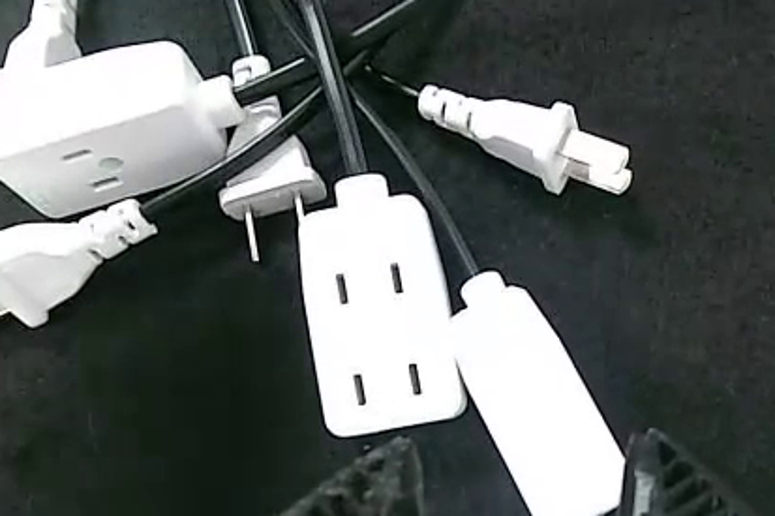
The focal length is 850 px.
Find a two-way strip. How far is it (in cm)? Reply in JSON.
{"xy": [383, 312], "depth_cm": 17.6}
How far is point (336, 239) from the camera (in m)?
0.18
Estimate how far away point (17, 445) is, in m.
0.20
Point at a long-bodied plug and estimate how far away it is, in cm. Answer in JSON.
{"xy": [530, 132], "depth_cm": 18.6}
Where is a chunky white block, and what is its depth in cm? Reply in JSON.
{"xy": [87, 115], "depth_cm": 18.6}
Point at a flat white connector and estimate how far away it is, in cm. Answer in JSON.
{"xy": [530, 398], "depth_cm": 16.5}
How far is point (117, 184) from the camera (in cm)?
20.1
